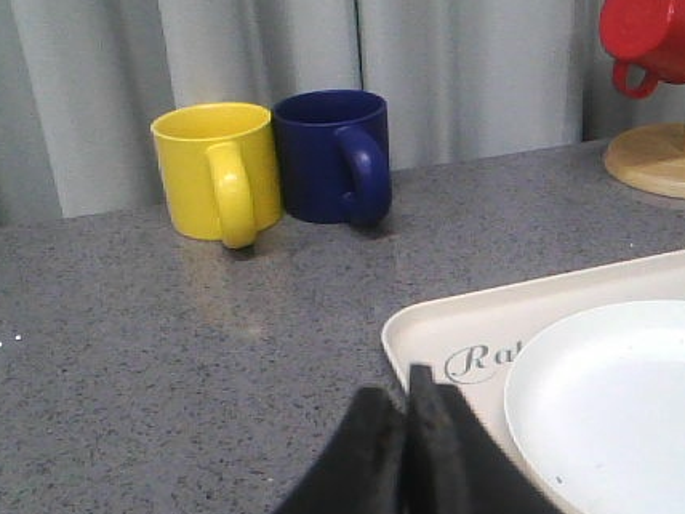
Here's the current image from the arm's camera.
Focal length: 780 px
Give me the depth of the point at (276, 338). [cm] That's 47.3 cm.
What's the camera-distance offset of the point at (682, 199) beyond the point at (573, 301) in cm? 11.4 cm farther.
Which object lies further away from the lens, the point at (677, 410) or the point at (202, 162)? I think the point at (202, 162).
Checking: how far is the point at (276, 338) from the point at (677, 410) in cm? I get 22.7 cm.
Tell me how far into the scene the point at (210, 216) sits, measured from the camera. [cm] Looks like 58.4 cm.
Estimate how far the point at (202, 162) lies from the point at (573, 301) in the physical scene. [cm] Straight line: 27.3 cm.
